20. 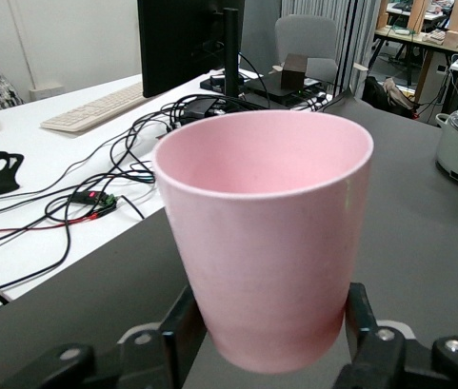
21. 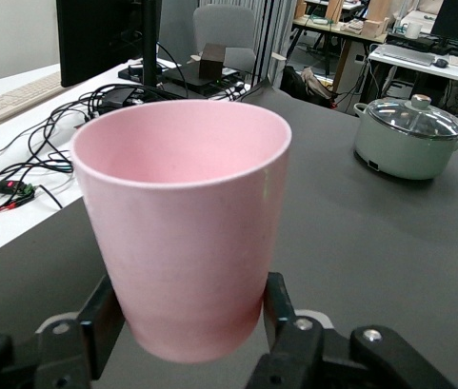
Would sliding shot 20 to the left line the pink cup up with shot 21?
Yes

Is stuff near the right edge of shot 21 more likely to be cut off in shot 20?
Yes

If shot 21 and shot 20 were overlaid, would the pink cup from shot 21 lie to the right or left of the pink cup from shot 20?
Left

